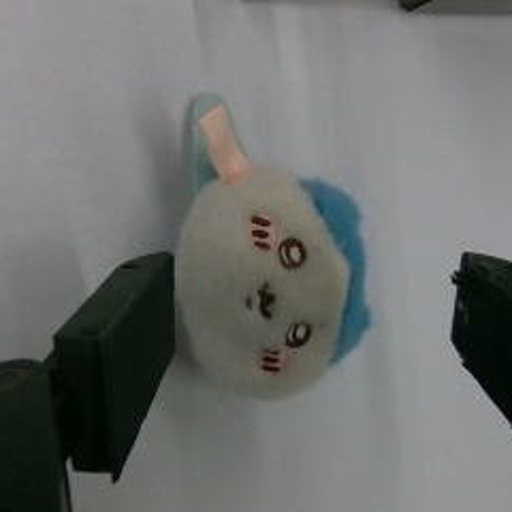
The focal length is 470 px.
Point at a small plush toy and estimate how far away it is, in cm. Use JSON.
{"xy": [269, 272], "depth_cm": 11.2}
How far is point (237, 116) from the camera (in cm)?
14.1
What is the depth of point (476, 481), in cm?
22.0
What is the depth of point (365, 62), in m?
0.162
